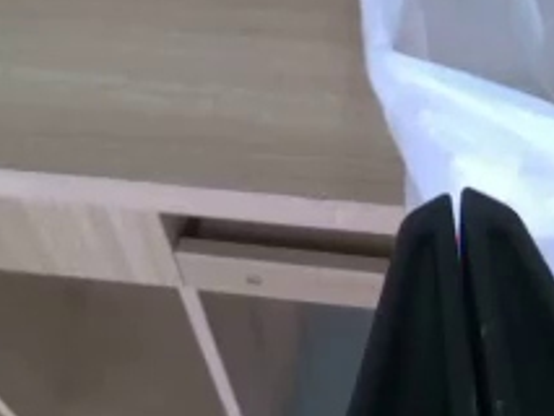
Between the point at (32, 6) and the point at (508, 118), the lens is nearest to the point at (508, 118).
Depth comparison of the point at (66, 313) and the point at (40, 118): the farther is the point at (66, 313).
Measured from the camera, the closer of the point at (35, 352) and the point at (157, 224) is the point at (157, 224).
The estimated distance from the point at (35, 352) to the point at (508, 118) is 30.6 in.
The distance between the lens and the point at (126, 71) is 23.7 in.
